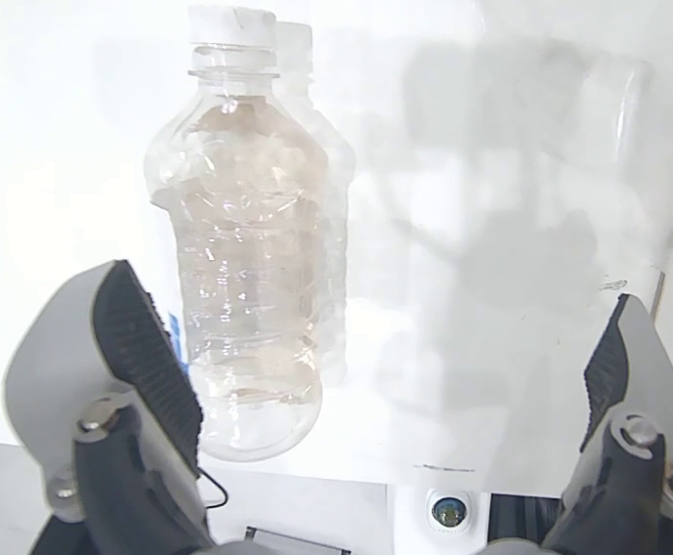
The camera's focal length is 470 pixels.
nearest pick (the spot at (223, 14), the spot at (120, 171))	the spot at (223, 14)
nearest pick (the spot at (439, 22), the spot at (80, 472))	the spot at (80, 472)
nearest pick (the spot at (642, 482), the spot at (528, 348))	the spot at (642, 482)
